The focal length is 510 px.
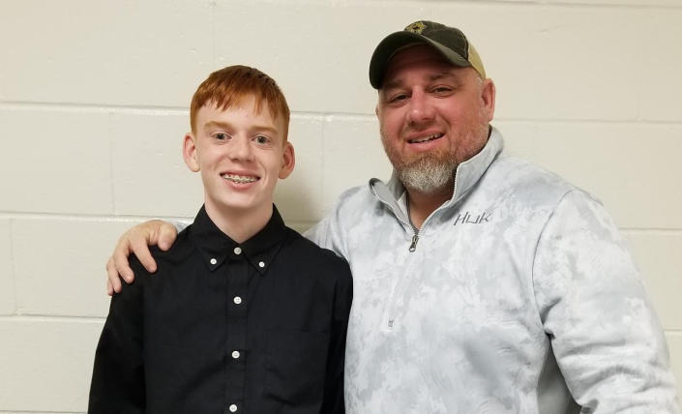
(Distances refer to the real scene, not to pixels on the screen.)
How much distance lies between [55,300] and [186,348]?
588 millimetres

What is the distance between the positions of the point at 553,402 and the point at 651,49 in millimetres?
954

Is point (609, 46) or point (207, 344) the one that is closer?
point (207, 344)

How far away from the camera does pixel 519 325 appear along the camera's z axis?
37.4 inches

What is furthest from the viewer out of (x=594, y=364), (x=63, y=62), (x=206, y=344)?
(x=63, y=62)

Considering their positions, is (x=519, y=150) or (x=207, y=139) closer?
(x=207, y=139)

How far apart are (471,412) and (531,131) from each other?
0.77 meters

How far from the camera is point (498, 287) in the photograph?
3.16ft

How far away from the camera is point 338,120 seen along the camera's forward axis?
1.37m

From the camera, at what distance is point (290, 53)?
4.39ft

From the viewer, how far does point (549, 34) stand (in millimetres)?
1335

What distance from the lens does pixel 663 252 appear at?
1408 mm

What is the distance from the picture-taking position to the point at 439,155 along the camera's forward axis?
1.07 meters

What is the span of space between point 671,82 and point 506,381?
954mm

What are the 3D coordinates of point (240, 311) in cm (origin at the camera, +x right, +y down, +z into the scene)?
(-21, 21, 104)

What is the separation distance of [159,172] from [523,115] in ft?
3.24

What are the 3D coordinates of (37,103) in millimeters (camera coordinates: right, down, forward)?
(-791, -268, 1336)

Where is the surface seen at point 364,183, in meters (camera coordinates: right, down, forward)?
(0.06, -0.06, 1.40)

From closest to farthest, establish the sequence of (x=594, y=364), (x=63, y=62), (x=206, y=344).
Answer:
(x=594, y=364) → (x=206, y=344) → (x=63, y=62)

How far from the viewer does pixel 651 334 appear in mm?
867

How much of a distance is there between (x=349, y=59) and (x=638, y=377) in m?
0.96

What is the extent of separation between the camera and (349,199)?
4.19 ft
